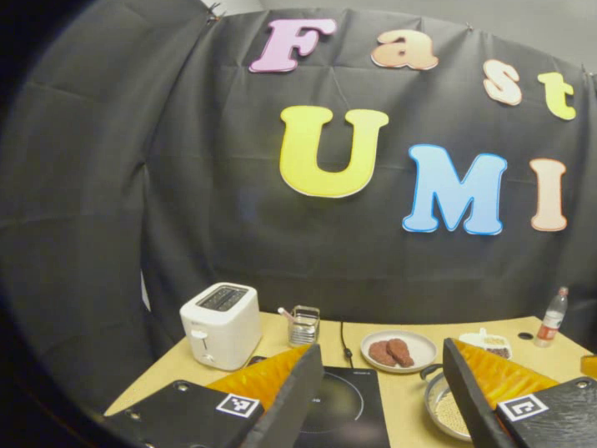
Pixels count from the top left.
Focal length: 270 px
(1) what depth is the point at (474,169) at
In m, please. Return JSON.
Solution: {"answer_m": 0.734}
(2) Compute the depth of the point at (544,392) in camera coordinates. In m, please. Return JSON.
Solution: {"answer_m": 0.046}
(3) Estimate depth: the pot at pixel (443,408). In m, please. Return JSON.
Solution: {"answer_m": 0.358}
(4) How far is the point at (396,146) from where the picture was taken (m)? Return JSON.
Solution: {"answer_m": 0.787}
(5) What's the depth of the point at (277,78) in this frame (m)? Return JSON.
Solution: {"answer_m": 0.830}
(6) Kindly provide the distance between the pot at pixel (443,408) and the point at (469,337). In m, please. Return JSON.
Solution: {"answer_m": 0.362}
